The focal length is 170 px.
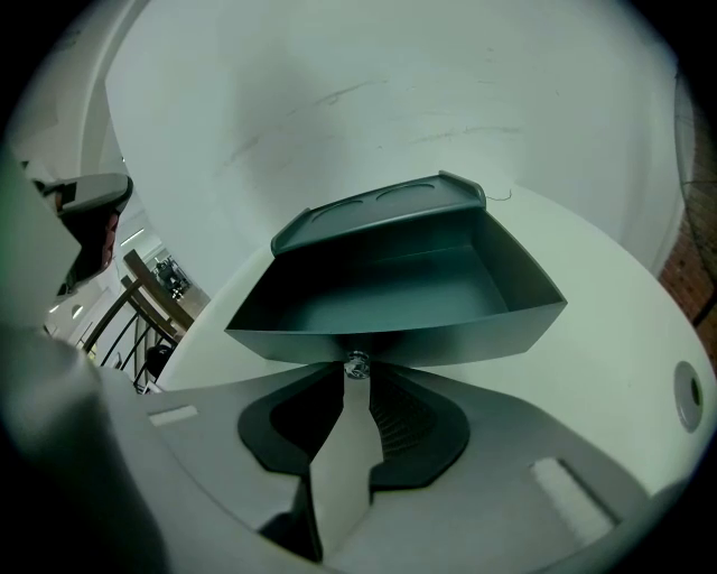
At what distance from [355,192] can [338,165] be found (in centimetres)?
7.6

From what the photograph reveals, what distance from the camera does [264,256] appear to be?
1.461ft

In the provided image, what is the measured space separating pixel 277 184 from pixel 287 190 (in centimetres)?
3.3

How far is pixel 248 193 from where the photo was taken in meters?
0.409

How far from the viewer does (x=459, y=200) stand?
143 mm

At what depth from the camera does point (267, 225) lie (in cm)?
47.5

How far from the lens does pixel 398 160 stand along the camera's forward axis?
329 millimetres

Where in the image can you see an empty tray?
[392,297]

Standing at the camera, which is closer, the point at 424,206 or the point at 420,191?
the point at 424,206

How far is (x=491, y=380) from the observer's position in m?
0.104

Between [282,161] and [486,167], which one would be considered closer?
[486,167]

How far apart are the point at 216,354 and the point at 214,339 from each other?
1.77 inches

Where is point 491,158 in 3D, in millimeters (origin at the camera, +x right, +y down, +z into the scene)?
(307, -292, 281)

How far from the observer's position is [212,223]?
480 millimetres

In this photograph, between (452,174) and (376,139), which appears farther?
(376,139)

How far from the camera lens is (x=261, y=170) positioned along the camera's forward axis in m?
0.366

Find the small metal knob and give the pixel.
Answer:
[356,364]

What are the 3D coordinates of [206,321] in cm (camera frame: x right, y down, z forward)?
(-34.4, 8.5, 29.9)

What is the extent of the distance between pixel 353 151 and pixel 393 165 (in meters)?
0.097
